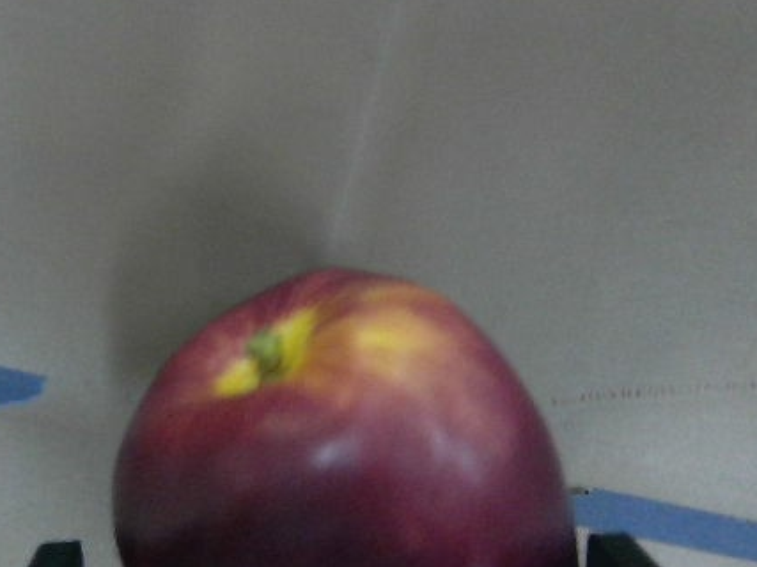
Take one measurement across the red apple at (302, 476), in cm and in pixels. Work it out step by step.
Physical size ~ 8.0 cm
Edges: (116, 476), (561, 476)
Size in pixels = 561 - 116 = 445 px
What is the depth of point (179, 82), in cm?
16.4
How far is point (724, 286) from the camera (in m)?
0.19
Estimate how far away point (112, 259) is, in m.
0.17
